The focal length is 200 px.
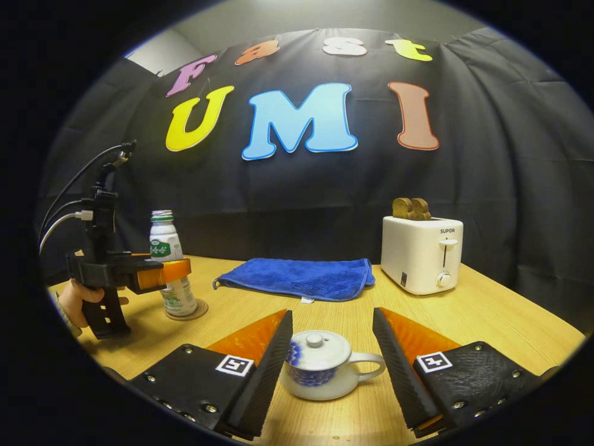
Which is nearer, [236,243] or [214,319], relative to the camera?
[214,319]

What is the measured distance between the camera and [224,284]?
426mm

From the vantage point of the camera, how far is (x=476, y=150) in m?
0.422

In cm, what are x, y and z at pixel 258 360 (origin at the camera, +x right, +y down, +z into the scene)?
(-2.3, 7.7, 7.5)

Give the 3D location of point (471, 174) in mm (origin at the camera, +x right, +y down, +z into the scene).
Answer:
(575, -196, 450)

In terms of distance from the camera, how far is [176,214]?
2.136 ft

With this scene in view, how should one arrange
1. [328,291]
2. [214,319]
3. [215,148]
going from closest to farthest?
[214,319]
[328,291]
[215,148]

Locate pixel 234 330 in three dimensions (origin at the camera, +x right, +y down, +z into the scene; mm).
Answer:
(-99, 177, 243)

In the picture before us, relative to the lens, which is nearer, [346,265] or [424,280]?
[424,280]

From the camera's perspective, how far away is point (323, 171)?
561 mm

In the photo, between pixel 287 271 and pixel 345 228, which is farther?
pixel 345 228

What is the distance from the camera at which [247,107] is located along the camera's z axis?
58.9 centimetres

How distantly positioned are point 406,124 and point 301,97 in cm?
36.9

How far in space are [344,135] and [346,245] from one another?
381 millimetres

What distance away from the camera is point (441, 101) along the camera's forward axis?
1.522 feet

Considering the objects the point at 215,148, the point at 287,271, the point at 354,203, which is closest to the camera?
the point at 287,271

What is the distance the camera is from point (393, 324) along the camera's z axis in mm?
104

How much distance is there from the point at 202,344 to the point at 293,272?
11.16 inches

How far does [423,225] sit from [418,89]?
0.650 meters

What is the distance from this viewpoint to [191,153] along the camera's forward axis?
0.618 meters

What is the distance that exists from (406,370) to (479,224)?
655mm

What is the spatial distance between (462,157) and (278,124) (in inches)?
25.51

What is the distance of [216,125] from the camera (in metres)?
0.602
